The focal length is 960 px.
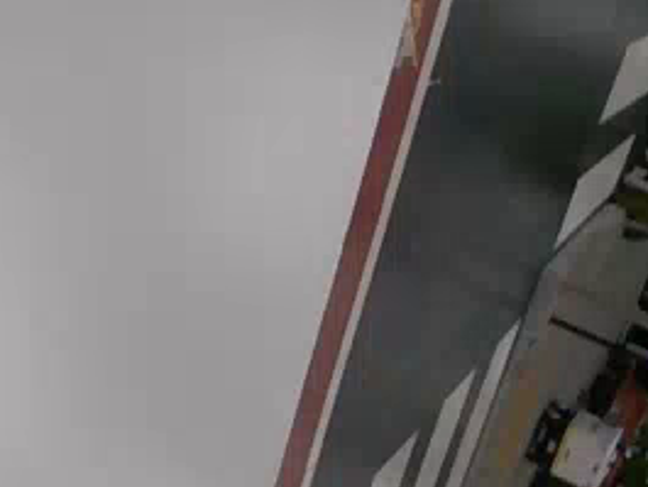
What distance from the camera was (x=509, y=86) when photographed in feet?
14.23

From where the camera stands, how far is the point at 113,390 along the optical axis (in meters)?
0.46

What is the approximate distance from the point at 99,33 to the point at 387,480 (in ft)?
17.05

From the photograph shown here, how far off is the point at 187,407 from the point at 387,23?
248mm

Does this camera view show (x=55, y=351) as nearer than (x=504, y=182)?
Yes

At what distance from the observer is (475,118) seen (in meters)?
4.07

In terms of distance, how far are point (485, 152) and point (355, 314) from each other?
1141mm

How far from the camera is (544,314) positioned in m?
7.12

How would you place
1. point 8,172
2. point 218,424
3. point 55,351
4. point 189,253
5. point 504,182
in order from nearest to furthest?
point 8,172 → point 55,351 → point 189,253 → point 218,424 → point 504,182

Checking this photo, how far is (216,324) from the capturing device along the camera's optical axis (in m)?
0.52

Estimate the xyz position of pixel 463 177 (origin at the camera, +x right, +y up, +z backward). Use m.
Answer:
(0.585, 0.288, -4.243)

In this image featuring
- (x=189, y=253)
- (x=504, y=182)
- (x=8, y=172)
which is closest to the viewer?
(x=8, y=172)

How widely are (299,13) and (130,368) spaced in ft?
0.62

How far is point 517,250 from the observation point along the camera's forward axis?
5866 millimetres

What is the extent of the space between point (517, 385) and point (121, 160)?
7.50 metres

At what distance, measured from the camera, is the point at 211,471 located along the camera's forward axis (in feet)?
1.97

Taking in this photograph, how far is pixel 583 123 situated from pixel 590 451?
434.1cm

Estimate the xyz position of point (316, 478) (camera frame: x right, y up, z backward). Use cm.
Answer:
(-4.2, -98.2, -413.2)

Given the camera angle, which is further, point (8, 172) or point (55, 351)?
point (55, 351)

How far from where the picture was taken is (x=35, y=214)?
0.35 meters

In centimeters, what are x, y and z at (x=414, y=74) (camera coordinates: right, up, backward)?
(29.6, 56.7, -326.5)

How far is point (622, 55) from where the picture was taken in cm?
639.3

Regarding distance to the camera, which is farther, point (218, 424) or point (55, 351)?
point (218, 424)
